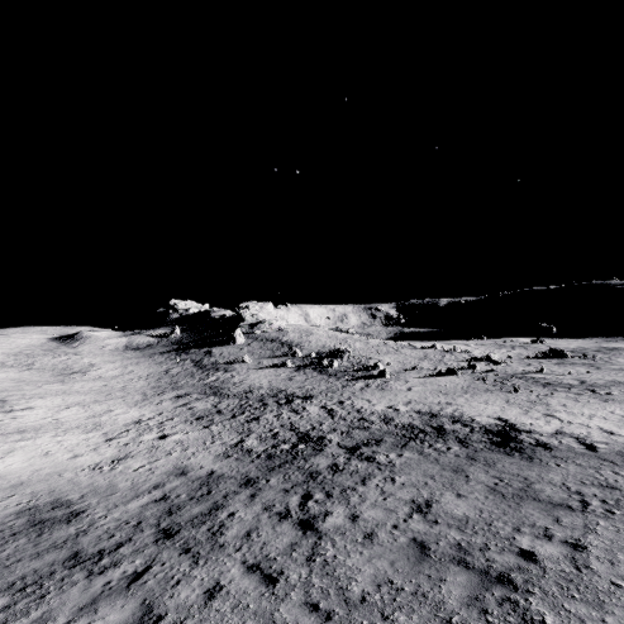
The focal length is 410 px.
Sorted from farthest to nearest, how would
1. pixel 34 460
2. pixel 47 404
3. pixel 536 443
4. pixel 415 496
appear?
pixel 47 404 → pixel 34 460 → pixel 536 443 → pixel 415 496

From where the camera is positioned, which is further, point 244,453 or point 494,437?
point 244,453

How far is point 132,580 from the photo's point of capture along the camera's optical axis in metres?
7.83

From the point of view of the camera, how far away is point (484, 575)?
22.0 ft

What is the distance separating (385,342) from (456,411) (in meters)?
53.4

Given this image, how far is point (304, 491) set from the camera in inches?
503

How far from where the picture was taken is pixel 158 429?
85.7 ft

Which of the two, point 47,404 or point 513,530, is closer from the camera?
point 513,530

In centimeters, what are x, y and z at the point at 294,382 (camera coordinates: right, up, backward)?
(-201, -840, -4559)

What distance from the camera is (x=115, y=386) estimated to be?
1994 inches

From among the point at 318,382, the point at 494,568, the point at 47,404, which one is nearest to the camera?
the point at 494,568

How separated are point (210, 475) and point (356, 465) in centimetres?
596

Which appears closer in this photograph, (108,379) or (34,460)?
(34,460)

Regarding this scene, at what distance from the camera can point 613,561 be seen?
22.3ft

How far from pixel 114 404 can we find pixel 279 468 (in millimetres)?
27349

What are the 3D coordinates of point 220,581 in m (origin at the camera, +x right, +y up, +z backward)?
(-1.75, -5.22, -7.45)

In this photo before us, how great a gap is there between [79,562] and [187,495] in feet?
16.3

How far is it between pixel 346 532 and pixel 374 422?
50.9ft

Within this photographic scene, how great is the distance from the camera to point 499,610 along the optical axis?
18.7ft

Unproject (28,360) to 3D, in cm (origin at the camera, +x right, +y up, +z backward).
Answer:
(-4760, -860, -6752)

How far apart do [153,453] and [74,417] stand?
14.2 meters

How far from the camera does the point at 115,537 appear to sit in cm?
1041

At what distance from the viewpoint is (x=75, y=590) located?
25.0 feet
